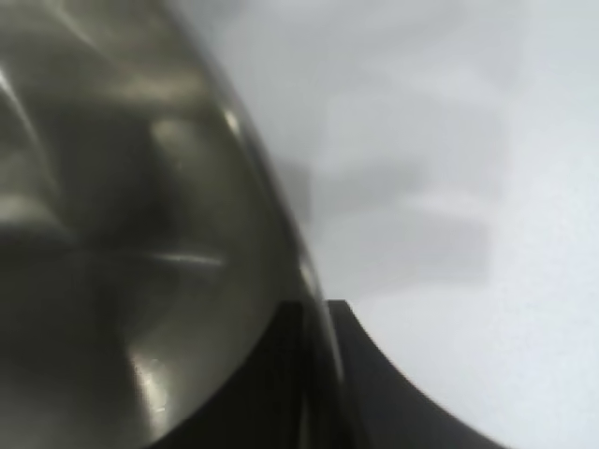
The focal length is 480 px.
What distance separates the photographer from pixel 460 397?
6.56 inches

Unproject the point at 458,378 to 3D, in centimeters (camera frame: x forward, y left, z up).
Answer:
(16.6, -5.3, -5.6)

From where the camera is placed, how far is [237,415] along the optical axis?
71 mm

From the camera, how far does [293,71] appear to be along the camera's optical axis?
15.5 cm

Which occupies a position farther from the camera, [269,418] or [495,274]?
[495,274]

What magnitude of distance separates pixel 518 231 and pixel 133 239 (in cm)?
12.3

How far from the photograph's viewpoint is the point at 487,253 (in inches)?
6.22

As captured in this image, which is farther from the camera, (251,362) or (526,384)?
(526,384)

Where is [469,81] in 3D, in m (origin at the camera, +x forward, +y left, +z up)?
(0.151, -0.052, 0.041)

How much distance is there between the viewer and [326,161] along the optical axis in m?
0.158

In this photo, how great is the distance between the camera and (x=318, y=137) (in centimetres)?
15.7

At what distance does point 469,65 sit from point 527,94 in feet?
0.065

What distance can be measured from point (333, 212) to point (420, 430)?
99 mm

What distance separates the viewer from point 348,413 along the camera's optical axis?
0.072 meters

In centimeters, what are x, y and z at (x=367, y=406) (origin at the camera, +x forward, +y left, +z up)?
(7.3, -1.0, -2.9)

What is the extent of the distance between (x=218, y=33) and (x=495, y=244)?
0.113 meters

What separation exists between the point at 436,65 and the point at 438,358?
9.7 cm

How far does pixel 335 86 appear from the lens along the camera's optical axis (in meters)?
0.154

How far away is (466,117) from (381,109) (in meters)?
0.027

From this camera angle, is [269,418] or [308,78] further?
[308,78]

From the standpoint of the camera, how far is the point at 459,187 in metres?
0.156
